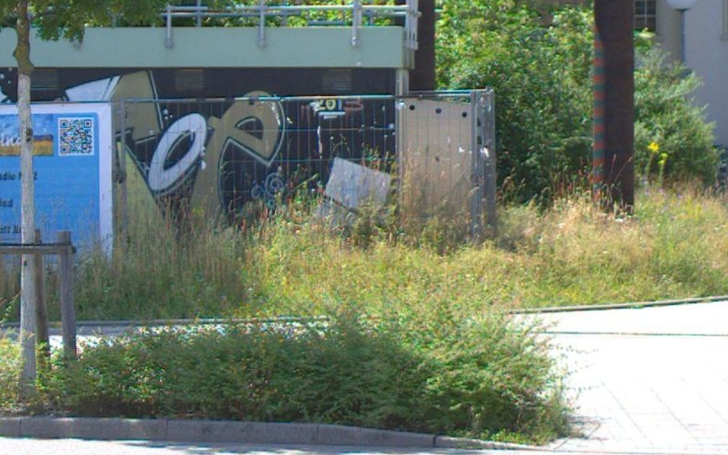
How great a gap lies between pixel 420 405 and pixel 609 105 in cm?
2166

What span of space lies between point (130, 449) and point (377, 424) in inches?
66.9

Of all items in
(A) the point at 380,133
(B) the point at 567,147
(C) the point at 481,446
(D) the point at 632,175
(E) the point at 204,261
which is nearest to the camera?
(C) the point at 481,446

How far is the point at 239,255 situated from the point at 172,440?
9000 mm

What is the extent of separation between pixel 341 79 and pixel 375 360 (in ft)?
37.4

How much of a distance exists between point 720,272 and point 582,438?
1065 centimetres

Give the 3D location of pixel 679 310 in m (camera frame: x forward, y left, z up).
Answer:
(28.78, -2.92, -0.76)

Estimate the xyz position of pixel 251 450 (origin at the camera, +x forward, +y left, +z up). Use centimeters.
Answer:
(1935, 71, -139)

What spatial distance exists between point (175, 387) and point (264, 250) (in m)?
8.89

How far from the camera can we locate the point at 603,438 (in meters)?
20.0

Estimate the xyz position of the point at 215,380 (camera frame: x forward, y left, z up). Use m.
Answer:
(20.07, 0.97, -0.99)

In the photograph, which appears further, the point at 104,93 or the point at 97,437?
the point at 104,93

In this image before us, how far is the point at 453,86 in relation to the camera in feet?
122

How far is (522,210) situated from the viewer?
33.7 meters

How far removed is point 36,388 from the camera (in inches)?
830

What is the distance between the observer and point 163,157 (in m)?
31.1

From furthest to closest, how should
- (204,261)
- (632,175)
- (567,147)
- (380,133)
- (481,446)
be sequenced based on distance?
(567,147) > (632,175) > (380,133) > (204,261) > (481,446)

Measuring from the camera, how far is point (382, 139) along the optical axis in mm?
31165

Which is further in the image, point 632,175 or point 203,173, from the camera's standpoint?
point 632,175

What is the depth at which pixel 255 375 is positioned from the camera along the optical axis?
19974 mm

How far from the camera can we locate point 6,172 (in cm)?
3040

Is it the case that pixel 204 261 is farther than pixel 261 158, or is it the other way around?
pixel 261 158

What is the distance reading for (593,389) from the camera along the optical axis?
22.5 metres
